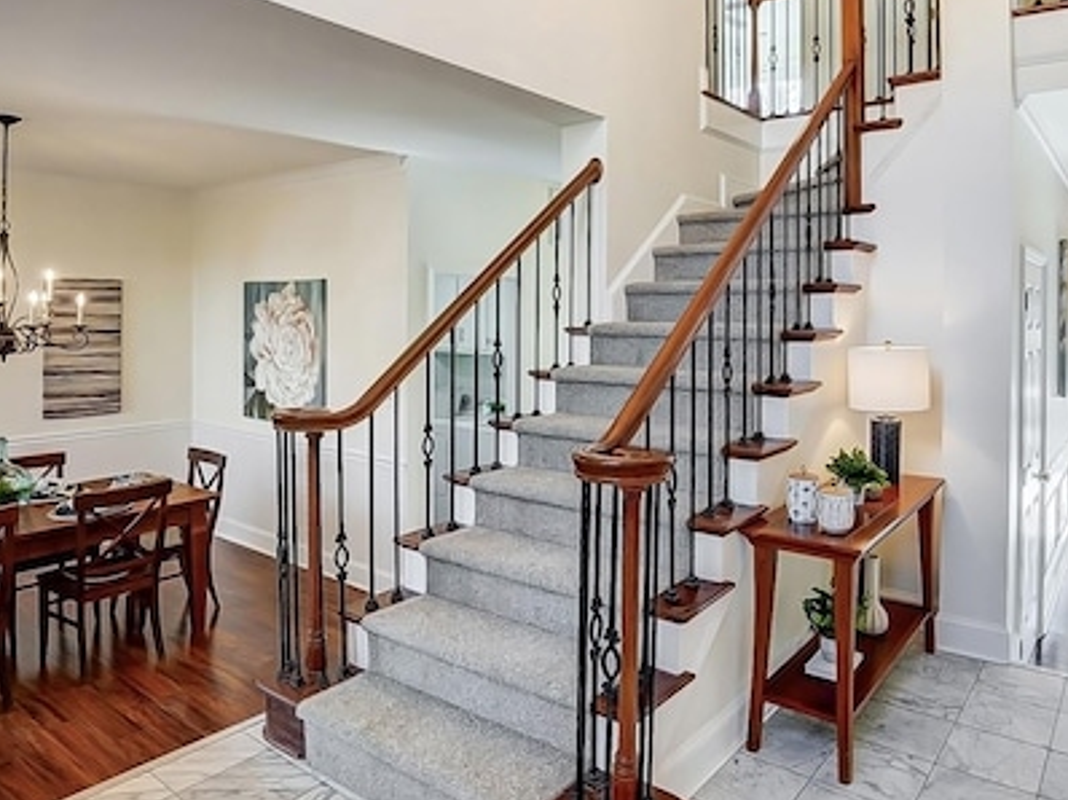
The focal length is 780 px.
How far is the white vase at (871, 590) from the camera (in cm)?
322.9
